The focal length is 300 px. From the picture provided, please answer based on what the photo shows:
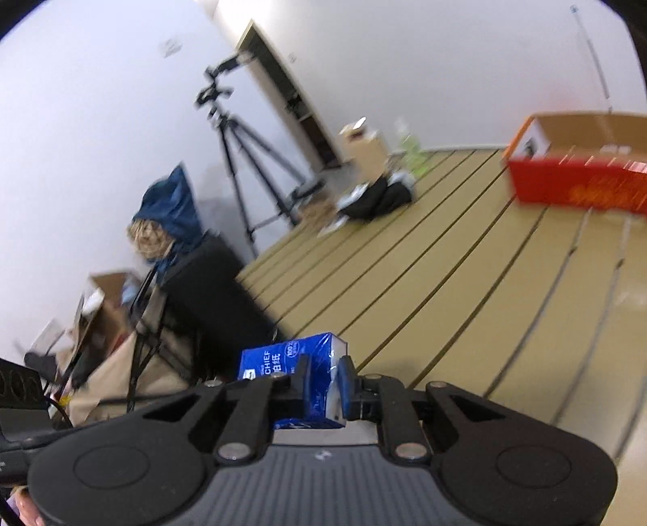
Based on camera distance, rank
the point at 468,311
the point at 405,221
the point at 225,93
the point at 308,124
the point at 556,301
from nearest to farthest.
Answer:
1. the point at 556,301
2. the point at 468,311
3. the point at 405,221
4. the point at 225,93
5. the point at 308,124

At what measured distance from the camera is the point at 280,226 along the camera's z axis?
139.8cm

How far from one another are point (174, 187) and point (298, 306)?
0.835 meters

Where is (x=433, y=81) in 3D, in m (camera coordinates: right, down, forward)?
(0.696, -1.340, 1.482)

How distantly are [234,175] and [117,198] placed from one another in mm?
535

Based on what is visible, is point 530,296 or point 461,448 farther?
point 530,296

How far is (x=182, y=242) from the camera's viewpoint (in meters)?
1.026

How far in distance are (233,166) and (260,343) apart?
663 mm

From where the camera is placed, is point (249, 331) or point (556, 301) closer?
point (556, 301)

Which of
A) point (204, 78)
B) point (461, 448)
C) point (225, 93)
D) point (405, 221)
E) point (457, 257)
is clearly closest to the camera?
point (461, 448)

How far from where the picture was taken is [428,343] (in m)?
0.265

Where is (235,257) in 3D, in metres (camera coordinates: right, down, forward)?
(-0.302, -0.115, 0.993)

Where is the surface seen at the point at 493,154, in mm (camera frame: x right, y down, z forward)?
(344, -279, 494)

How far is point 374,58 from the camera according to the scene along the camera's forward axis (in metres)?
1.680

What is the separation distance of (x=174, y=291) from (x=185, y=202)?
339mm

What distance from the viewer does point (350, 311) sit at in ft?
1.191

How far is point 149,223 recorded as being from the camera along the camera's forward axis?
3.201ft

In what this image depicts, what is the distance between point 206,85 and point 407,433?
4.776 feet

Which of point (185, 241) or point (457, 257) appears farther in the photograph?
point (185, 241)

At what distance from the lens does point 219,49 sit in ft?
3.241

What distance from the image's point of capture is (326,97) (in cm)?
248.3

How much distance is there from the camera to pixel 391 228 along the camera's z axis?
0.472 meters

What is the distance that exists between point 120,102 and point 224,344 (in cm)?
113.4
